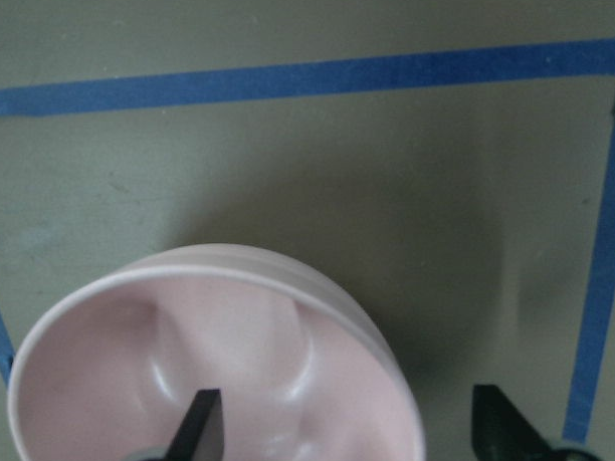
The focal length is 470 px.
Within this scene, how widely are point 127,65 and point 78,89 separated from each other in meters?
0.02

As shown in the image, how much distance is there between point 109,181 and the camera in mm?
164

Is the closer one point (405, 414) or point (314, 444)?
point (405, 414)

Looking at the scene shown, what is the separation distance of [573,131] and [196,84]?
12.0 centimetres

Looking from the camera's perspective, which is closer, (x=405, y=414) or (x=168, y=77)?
(x=405, y=414)

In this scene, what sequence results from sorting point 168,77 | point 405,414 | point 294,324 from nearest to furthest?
point 405,414 < point 168,77 < point 294,324

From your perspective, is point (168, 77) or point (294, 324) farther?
point (294, 324)

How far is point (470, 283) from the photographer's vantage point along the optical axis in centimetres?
16.8

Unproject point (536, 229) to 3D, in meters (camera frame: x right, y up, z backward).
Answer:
(0.078, 0.000, -0.158)

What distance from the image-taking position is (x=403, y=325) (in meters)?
0.18

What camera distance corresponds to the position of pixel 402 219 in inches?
6.33

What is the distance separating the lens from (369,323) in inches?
6.26

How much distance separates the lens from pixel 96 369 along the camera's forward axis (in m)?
0.16

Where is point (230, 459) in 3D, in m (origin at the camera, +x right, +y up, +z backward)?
(-0.031, -0.091, -0.184)

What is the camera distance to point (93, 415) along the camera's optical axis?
161mm

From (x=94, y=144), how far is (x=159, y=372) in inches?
3.45

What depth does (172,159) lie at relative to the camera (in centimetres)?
16.0

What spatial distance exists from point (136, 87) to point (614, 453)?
0.767ft

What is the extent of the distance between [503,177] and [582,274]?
47mm

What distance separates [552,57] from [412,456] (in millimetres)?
123

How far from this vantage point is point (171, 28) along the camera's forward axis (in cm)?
14.4

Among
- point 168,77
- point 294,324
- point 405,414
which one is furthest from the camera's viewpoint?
point 294,324

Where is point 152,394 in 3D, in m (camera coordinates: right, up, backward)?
(-0.059, -0.063, -0.178)
